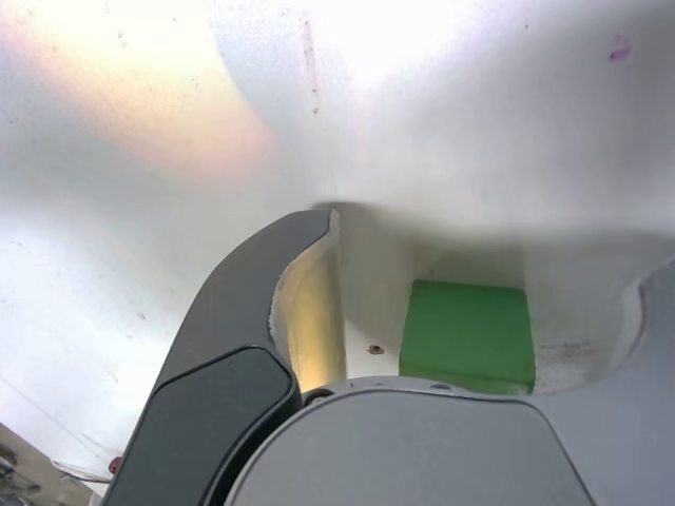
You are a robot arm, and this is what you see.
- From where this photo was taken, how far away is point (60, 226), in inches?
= 7.5
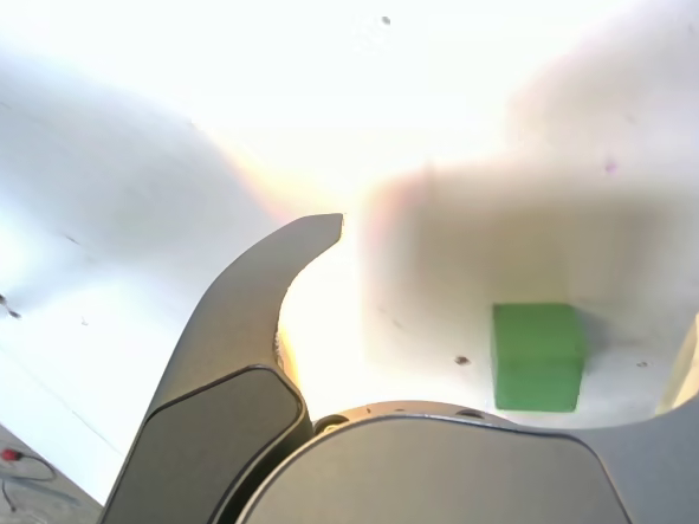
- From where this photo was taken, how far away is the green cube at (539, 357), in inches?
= 8.4
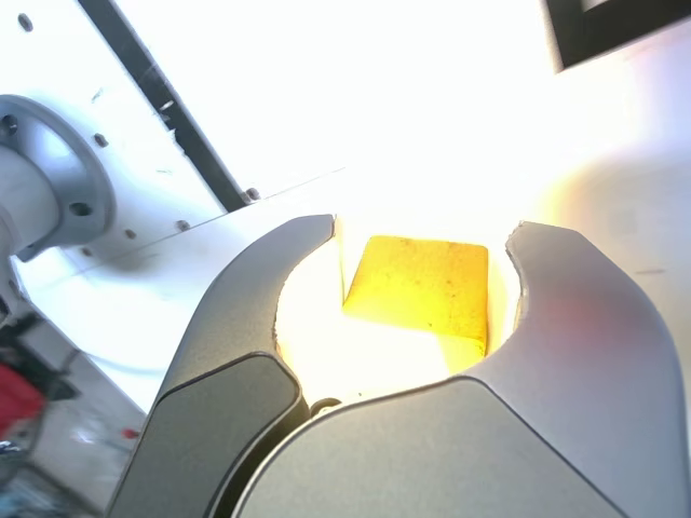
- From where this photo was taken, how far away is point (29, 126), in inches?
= 9.9
